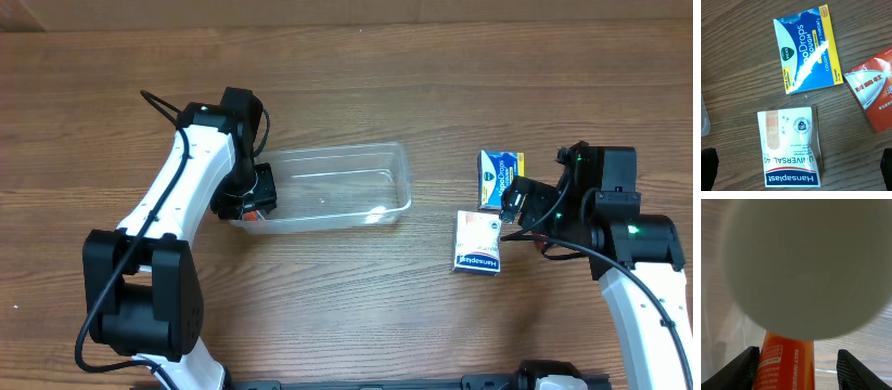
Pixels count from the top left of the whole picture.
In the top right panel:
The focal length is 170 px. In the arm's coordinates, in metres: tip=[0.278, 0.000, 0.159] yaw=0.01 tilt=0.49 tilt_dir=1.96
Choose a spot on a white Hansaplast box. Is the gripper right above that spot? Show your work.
White Hansaplast box: at (787, 146)
Where the gripper would land: (818, 120)
Gap right in the picture ~ -0.038 m
Gap up in the picture ~ -0.031 m
Picture right, in the arm's axes = (cos(yaw), sin(yaw)) = (cos(0.01), sin(0.01)) = (1.000, 0.010)
Picture up, in the arm's axes = (-sin(yaw), cos(yaw)) = (-0.010, 1.000)
Move = gap right * picture right + gap up * picture up = -0.038 * (1.000, 0.010) + (-0.031) * (-0.010, 1.000) = (-0.038, -0.031) m
New position = tip + move = (0.278, 0.000) + (-0.038, -0.031) = (0.240, -0.031) m
Distance to move = sqrt((-0.038)**2 + (-0.031)**2) = 0.049 m
Lined up (within 0.02 m)? 0.049 >= 0.02, so no
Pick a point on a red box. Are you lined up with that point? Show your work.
Red box: at (888, 87)
Where the gripper would land: (818, 120)
Gap right in the picture ~ 0.088 m
Gap up in the picture ~ 0.047 m
Picture right, in the arm's axes = (cos(yaw), sin(yaw)) = (cos(0.01), sin(0.01)) = (1.000, 0.010)
Picture up, in the arm's axes = (-sin(yaw), cos(yaw)) = (-0.010, 1.000)
Move = gap right * picture right + gap up * picture up = 0.088 * (1.000, 0.010) + 0.047 * (-0.010, 1.000) = (0.088, 0.048) m
New position = tip + move = (0.278, 0.000) + (0.088, 0.048) = (0.366, 0.048) m
Distance to move = sqrt(0.088**2 + 0.048**2) = 0.100 m
Lined up (within 0.02 m)? 0.100 >= 0.02, so no
